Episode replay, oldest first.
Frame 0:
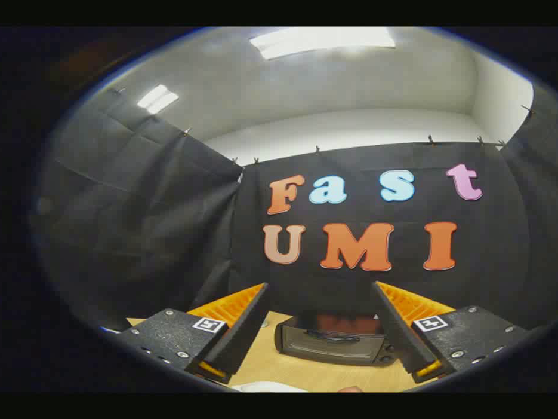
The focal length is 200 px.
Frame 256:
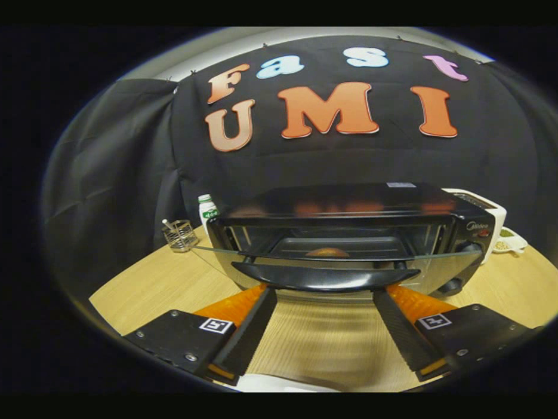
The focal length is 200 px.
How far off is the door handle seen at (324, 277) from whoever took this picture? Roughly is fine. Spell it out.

Twelve centimetres

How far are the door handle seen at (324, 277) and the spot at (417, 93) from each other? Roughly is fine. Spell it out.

Eighty-six centimetres

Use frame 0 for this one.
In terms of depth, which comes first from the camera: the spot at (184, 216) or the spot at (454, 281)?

The spot at (454, 281)

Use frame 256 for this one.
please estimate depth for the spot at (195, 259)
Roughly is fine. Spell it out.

Fifty-six centimetres

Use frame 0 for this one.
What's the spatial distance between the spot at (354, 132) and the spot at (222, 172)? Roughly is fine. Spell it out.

One hundred eighty-four centimetres

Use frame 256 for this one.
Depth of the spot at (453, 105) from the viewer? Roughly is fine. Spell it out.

Forty-four centimetres

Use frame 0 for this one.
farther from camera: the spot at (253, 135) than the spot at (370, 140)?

Yes

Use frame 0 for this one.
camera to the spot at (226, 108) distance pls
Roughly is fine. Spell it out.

Two hundred sixty-seven centimetres

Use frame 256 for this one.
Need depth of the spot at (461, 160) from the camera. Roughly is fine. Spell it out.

Fifty-two centimetres

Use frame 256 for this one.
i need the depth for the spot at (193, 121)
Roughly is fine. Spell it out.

Ninety-three centimetres

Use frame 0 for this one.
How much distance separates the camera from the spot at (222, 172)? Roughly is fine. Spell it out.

One hundred forty-five centimetres

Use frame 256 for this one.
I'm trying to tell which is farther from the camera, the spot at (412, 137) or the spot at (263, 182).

The spot at (263, 182)

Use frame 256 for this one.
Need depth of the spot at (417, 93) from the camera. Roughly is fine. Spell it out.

Fifty centimetres

